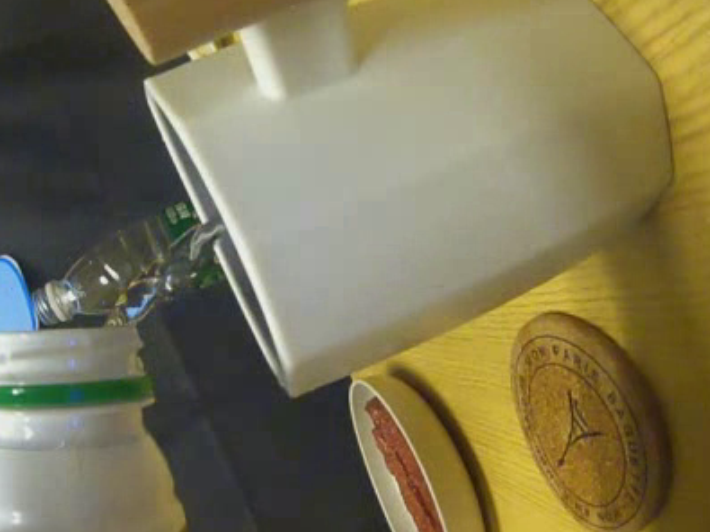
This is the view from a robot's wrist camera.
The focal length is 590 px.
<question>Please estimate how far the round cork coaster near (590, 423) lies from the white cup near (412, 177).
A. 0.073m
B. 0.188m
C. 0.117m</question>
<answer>C.</answer>
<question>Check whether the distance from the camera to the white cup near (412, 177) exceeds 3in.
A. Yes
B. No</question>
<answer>A.</answer>
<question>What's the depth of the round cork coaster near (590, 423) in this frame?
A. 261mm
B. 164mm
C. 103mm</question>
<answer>B.</answer>
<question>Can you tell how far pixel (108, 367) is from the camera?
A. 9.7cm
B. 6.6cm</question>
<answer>A.</answer>
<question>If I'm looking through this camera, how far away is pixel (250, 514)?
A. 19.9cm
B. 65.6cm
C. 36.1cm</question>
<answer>B.</answer>
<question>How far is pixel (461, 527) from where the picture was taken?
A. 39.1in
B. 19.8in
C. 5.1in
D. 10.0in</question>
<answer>D.</answer>
